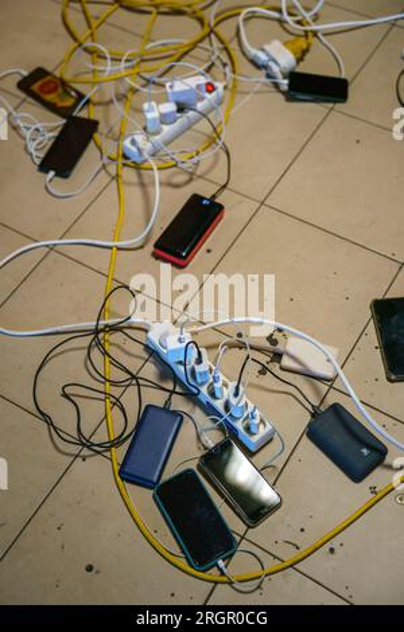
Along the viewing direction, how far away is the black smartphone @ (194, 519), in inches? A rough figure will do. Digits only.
58
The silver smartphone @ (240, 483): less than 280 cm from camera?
yep
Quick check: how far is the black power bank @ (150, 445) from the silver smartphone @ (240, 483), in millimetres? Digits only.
163
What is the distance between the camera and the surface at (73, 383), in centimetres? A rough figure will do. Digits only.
162
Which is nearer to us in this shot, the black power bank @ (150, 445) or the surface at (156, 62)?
black power bank @ (150, 445)
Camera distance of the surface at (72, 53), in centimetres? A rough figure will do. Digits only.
200
